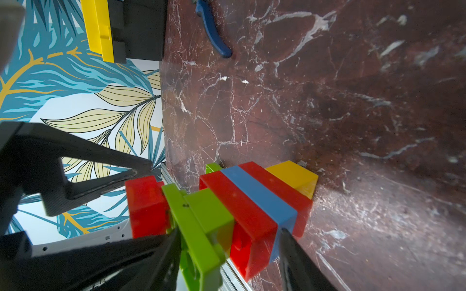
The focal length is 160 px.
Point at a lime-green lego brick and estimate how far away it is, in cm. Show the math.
Location: (216, 219)
Edges: (202, 229), (228, 211)
Span in pixels = sqrt((228 - 202)**2 + (229 - 211)**2) = 32 px
Actual span ~ 1.8 cm
Distance = focal length * actual span / span in pixels = 160 * 1.8 / 32 = 9.0 cm
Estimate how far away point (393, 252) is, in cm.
11.6
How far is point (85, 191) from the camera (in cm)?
13.2
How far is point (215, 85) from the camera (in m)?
0.28
